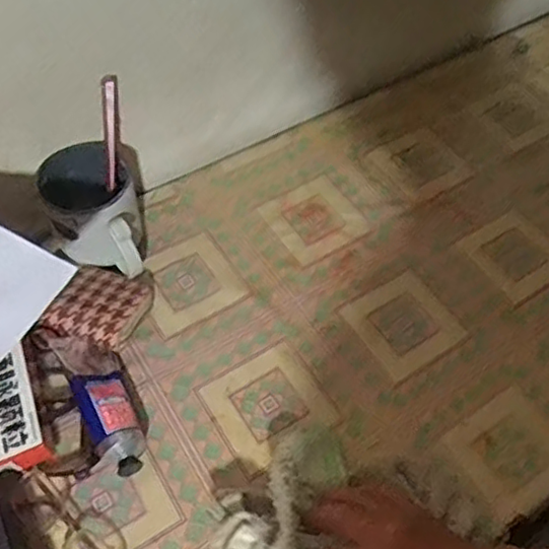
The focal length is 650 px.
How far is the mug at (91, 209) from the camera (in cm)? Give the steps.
Opposite edges: (88, 141), (129, 277)
Real size ~ 13.8 cm
Size in the image = sqrt((129 - 88)**2 + (277 - 141)**2) = 142 px
Distance = focal length * real size / size in the image = 650 * 13.8 / 142 = 63.2 cm
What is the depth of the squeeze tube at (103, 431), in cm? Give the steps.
Opposite edges: (120, 372), (120, 477)
Real size ~ 9.0 cm
Size in the image = 477 - 372 = 105 px
Distance = focal length * real size / size in the image = 650 * 9.0 / 105 = 55.7 cm
